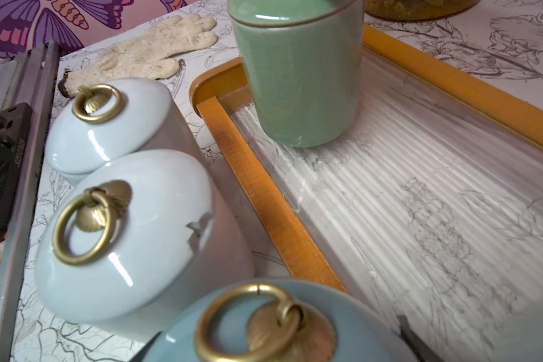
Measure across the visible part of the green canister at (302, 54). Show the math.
Real span ≈ 7.3 cm
Endpoints: (240, 54), (361, 54)
Span in pixels = 361 − 240 = 121 px
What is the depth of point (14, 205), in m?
0.247
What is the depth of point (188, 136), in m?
0.169
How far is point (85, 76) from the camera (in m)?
0.359
